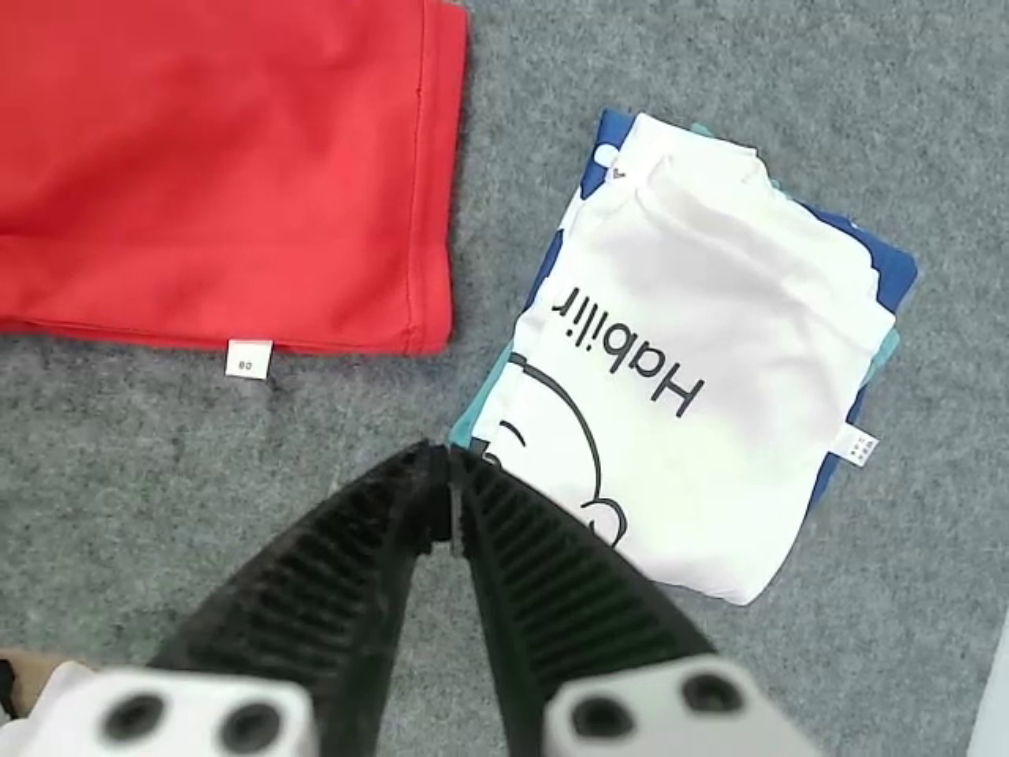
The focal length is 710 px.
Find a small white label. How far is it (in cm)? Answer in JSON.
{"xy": [246, 355], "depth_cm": 26.7}
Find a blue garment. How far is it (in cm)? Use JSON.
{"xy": [894, 267], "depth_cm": 34.5}
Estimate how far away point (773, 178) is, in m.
0.358
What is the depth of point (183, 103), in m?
0.261
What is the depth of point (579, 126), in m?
0.320
